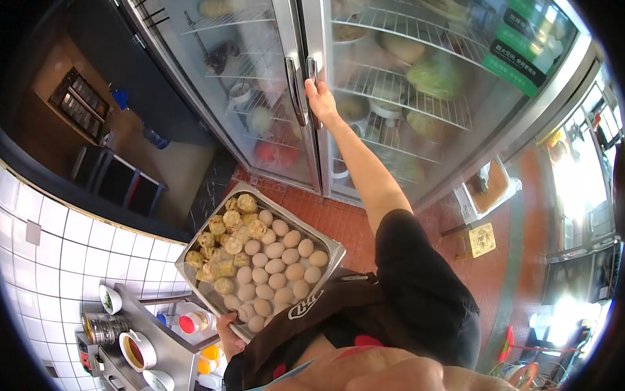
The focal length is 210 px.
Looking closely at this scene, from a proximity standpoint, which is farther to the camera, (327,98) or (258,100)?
(258,100)

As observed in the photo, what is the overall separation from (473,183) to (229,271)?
1.24m

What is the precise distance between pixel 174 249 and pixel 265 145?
91.7cm

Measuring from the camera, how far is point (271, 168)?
1.39 meters

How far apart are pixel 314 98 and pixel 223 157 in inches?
54.60

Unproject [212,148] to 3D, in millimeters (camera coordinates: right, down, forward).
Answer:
(-847, -391, 1594)

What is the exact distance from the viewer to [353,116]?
85.3 cm

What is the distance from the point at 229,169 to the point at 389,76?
4.453ft

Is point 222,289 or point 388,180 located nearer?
point 388,180

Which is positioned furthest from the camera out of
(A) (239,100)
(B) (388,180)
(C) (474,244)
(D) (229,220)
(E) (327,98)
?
(C) (474,244)

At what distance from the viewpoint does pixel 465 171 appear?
0.59 meters

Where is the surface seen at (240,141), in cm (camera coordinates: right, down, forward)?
(-45.1, -33.3, 122.1)

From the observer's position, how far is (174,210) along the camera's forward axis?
1.63 metres

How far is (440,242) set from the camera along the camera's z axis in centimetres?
130.7

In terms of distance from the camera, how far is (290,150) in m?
1.33

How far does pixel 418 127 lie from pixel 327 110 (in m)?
0.53

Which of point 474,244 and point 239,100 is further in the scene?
point 474,244

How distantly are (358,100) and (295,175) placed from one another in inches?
29.01

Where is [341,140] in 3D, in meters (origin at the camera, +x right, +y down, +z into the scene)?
(0.061, -0.116, 0.429)

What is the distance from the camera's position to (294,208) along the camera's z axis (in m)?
1.47

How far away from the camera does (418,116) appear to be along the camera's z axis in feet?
2.41

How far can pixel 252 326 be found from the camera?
0.43 metres

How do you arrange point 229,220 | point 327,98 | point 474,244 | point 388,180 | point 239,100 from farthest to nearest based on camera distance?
point 474,244, point 239,100, point 229,220, point 327,98, point 388,180
